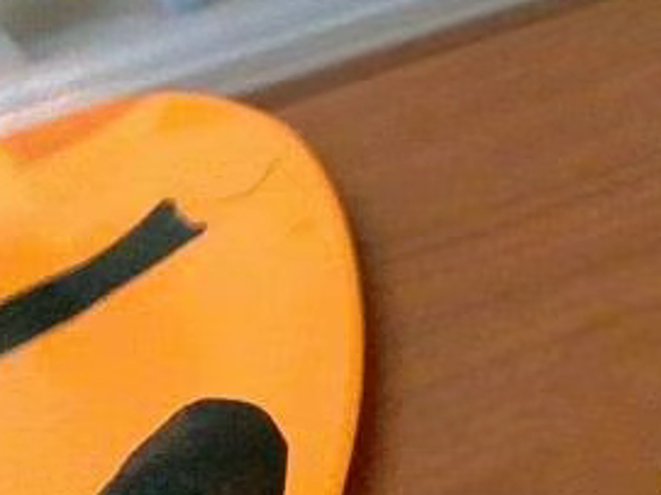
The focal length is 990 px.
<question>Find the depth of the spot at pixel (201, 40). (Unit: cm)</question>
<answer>28.3 centimetres</answer>
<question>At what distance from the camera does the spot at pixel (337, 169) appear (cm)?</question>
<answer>24.5 centimetres</answer>
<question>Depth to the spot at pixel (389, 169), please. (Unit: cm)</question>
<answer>24.2 centimetres</answer>
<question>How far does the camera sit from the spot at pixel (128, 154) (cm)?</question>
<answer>24.8 centimetres</answer>
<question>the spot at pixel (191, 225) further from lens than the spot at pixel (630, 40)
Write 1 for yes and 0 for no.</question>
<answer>0</answer>
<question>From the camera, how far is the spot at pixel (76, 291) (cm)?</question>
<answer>21.7 centimetres</answer>
